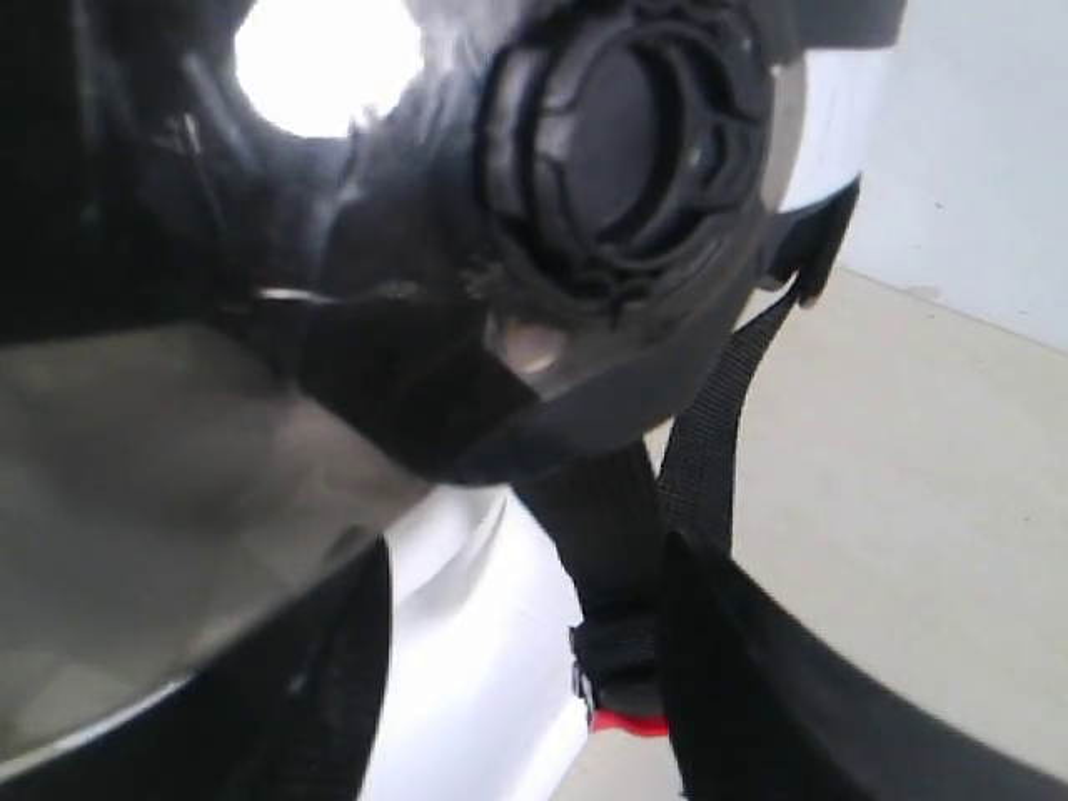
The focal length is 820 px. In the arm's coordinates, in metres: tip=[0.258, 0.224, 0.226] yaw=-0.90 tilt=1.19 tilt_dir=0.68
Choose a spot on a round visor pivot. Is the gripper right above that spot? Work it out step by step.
Round visor pivot: pixel (628, 144)
Spot straight below the gripper: (528, 583)
Error right in the image ≈ 0.010 m
Error up in the image ≈ 0.004 m
Image right, in the arm's axes = (cos(yaw), sin(yaw)) = (cos(-0.90), sin(-0.90)) = (0.622, -0.783)
Image up, in the arm's axes = (-sin(yaw), cos(yaw)) = (0.783, 0.622)
Move = error right * image right + error up * image up = 0.010 * (0.622, -0.783) + 0.004 * (0.783, 0.622) = (0.009, -0.005) m
Goal = tip + move = (0.258, 0.224) + (0.009, -0.005) = (0.267, 0.219) m
Length of the move = sqrt(0.009^2 + (-0.005)^2) = 0.010 m
Lined up (within 0.02 m)? 0.010 < 0.02, so yes
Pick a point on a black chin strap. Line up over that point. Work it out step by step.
Black chin strap: pixel (609, 536)
Spot straight below the gripper: (528, 583)
Error right in the image ≈ 0.014 m
Error up in the image ≈ 0.019 m
Image right, in the arm's axes = (cos(yaw), sin(yaw)) = (cos(-0.90), sin(-0.90)) = (0.622, -0.783)
Image up, in the arm's axes = (-sin(yaw), cos(yaw)) = (0.783, 0.622)
Move = error right * image right + error up * image up = 0.014 * (0.622, -0.783) + 0.019 * (0.783, 0.622) = (0.024, 0.001) m
Goal = tip + move = (0.258, 0.224) + (0.024, 0.001) = (0.282, 0.225) m
Length of the move = sqrt(0.024^2 + 0.001^2) = 0.024 m
Lined up before moving (within 0.02 m)? 0.024 >= 0.02, so no
